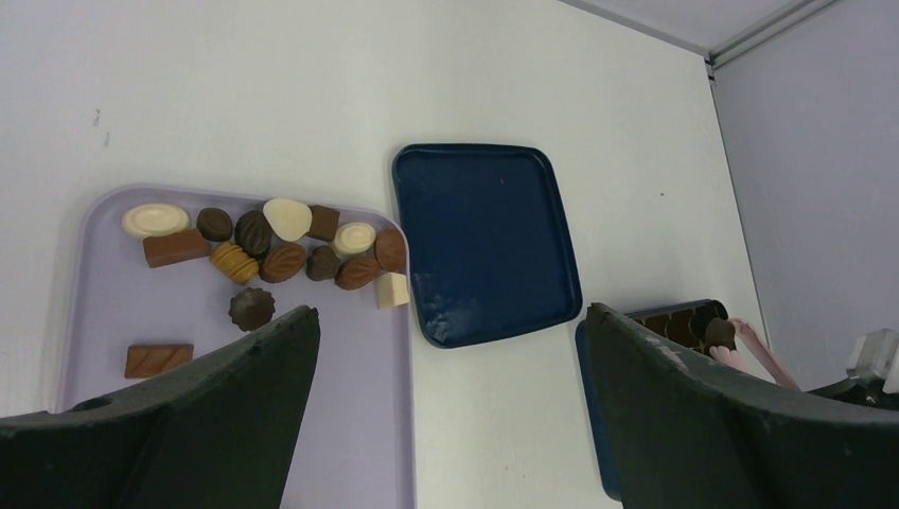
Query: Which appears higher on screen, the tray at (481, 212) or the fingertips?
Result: The tray at (481, 212) is higher in the camera image.
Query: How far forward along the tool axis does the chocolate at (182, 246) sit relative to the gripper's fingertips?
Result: Something like 115 millimetres.
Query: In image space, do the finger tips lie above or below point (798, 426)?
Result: The finger tips appear above point (798, 426) in the image.
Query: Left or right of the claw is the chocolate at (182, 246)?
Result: The answer is left.
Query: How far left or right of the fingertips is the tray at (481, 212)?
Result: It's 28 millimetres to the right.
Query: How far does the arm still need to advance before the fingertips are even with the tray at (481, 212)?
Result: Close to 235 millimetres.
